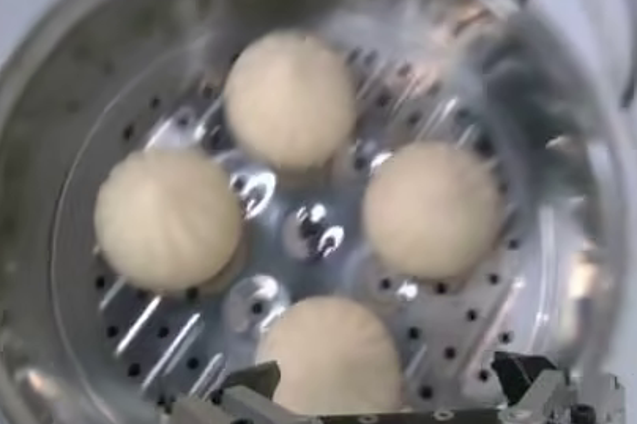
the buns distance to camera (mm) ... 267
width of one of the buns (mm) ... 71
